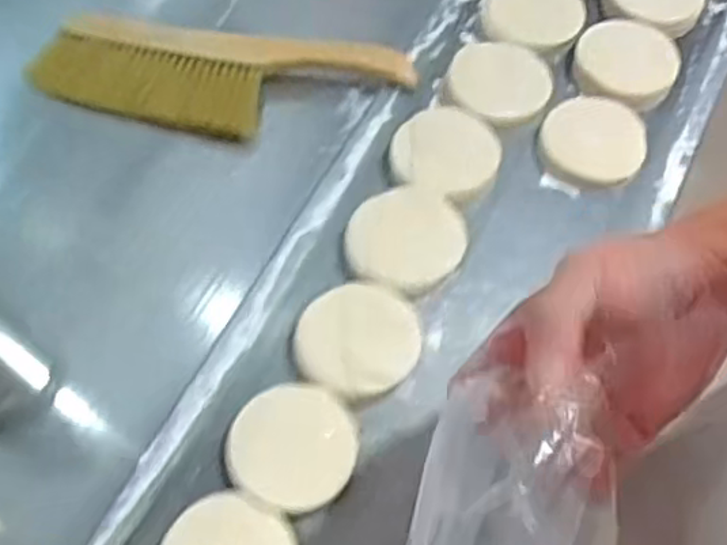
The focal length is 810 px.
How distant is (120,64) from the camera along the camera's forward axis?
73.6 centimetres

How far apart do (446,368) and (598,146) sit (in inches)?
9.33

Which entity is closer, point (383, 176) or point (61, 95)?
point (383, 176)

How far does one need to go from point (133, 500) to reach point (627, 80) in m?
0.534

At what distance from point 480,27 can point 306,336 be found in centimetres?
35.4

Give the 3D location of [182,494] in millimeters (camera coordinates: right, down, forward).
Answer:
(-126, 154, 564)

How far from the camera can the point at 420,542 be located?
1.216 feet

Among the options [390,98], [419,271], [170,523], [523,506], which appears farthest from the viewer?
[390,98]

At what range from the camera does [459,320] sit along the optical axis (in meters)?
0.618

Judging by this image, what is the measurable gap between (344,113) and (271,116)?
0.221 ft

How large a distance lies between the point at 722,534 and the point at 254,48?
55.0 cm

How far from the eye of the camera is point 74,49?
74.6 cm

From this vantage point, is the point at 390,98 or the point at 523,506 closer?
the point at 523,506

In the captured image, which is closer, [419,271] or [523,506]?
[523,506]

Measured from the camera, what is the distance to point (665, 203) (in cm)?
66.8

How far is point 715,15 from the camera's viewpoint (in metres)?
0.776

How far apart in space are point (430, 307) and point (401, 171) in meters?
0.112

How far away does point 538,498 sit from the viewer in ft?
1.180

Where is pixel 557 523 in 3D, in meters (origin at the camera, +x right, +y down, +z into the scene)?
(0.086, 0.111, 0.358)

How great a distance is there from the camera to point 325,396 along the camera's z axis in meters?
0.566

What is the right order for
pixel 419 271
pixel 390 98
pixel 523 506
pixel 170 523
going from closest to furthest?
pixel 523 506 < pixel 170 523 < pixel 419 271 < pixel 390 98

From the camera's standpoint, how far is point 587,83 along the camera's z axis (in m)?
0.712

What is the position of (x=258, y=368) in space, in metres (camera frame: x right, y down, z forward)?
(-0.077, 0.071, 0.598)
